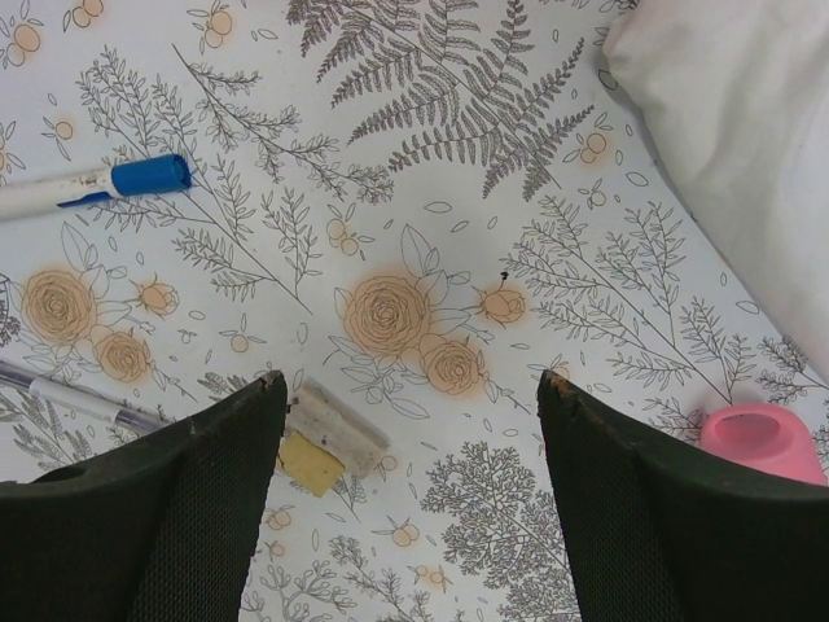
Determine which is closer to the fingertips between the small tan block and the pink highlighter. Tell me briefly.

It would be the small tan block.

Please estimate how far the blue-capped marker lies ahead of the gripper tips along its pointing axis. (Unit: cm) Tell me briefly.

Looks like 11.6 cm.

how far left or right do the fingers have to go to be in line with the blue-capped marker
(Unit: cm) Tell me briefly.

Roughly 11.3 cm left for the blue-capped marker.

